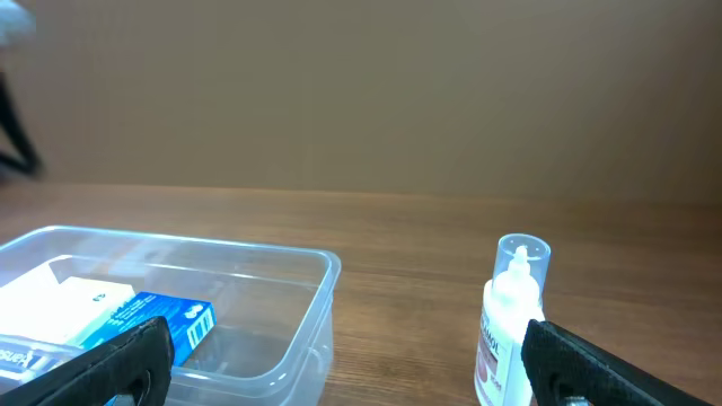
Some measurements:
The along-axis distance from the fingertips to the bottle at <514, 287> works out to eleven centimetres.
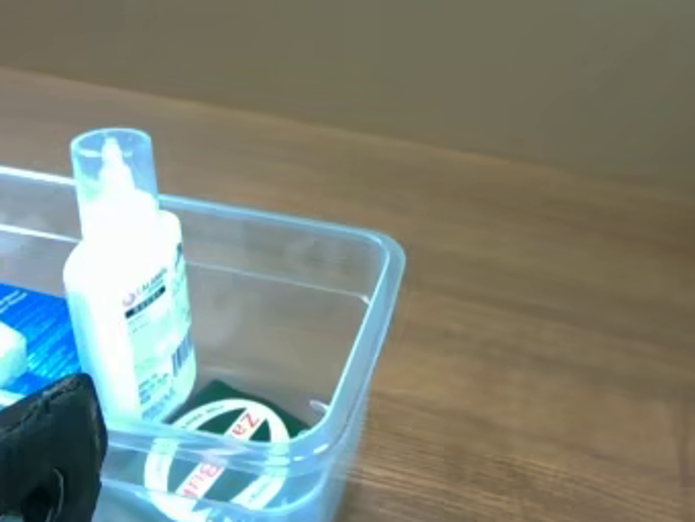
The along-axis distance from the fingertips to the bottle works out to fifteen centimetres.
